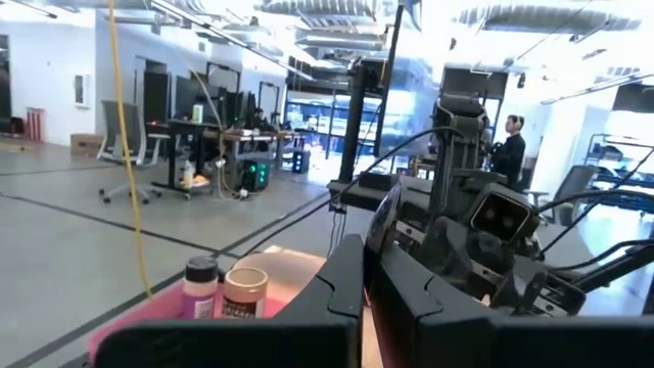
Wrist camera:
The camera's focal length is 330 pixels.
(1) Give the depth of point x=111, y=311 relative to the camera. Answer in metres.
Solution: 1.82 metres
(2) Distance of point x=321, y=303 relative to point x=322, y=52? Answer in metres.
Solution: 5.97 metres
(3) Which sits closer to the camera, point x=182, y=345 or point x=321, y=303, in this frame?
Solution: point x=182, y=345
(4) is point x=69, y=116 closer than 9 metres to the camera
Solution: yes
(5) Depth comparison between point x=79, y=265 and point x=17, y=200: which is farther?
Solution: point x=17, y=200
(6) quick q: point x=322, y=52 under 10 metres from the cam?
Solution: yes
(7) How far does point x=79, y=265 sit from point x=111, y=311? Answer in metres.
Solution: 0.67 metres
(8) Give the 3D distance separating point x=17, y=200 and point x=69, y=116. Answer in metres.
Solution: 2.97 metres
